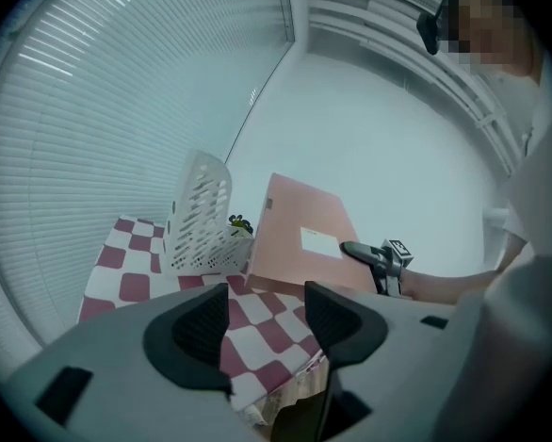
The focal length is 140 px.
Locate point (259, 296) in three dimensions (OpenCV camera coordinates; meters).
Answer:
(-0.047, 0.224, 0.393)

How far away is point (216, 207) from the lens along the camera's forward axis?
0.32 m

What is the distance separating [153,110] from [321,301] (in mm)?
646

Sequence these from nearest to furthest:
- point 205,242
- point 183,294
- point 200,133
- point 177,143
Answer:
point 183,294 < point 205,242 < point 177,143 < point 200,133

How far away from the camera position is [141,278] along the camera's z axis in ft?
0.78

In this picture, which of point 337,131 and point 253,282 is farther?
point 337,131

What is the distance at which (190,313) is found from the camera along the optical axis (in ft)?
0.17

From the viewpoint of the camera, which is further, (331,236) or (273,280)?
(331,236)

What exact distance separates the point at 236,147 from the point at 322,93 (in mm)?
703

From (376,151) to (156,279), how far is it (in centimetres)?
113.5

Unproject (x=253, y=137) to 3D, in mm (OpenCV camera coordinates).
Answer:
(-146, -569, 868)

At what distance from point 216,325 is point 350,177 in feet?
2.90

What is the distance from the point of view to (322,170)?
792 millimetres

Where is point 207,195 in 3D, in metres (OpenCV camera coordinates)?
(-0.149, -0.055, 0.288)

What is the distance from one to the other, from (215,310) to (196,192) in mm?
262

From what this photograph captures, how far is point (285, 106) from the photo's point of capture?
31.39 inches

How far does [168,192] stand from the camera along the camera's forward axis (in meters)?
0.55

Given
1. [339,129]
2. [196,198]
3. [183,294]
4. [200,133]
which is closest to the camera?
[183,294]

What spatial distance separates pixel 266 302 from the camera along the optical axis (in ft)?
1.24

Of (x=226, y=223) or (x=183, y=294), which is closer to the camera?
(x=183, y=294)

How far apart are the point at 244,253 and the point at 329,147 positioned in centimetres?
75.6

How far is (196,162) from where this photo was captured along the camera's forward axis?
24.2 centimetres

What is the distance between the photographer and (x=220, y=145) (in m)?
0.76
